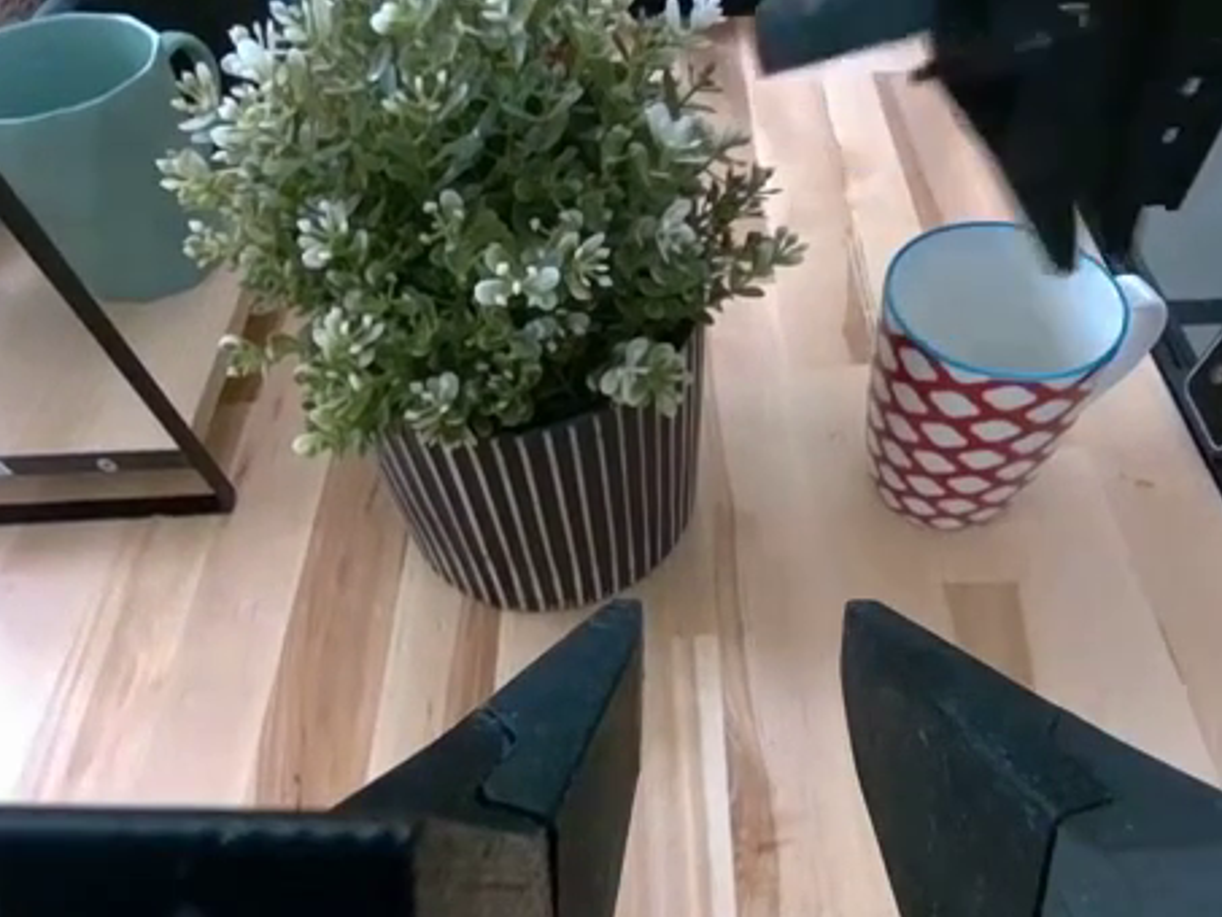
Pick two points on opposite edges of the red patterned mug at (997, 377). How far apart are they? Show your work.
True size ≈ 8.6 cm
Edges: (884, 273), (1061, 435)
Size in the image = √((1061 − 884)² + (435 − 273)²) = 240 px
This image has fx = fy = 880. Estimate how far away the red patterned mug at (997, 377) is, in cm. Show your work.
Depth = focal length × true size / size in the image = 880 × 8.6 / 240 = 31.5 cm
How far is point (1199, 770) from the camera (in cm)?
31.6
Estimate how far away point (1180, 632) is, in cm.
34.8
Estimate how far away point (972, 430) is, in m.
0.31
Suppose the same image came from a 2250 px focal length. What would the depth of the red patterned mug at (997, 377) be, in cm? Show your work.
Depth = focal length × true size / size in the image = 2250 × 8.6 / 240 = 80.6 cm
